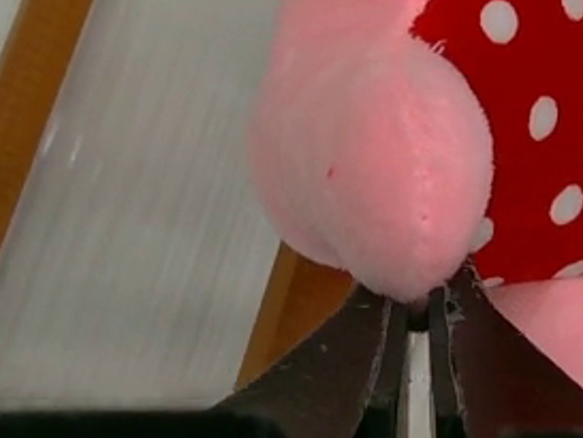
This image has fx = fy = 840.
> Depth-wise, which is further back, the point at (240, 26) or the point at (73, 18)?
The point at (240, 26).
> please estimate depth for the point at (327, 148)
Around 12.0 cm.
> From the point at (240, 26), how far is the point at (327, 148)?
Around 24.7 cm.
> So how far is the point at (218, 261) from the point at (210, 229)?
Around 1.4 cm.
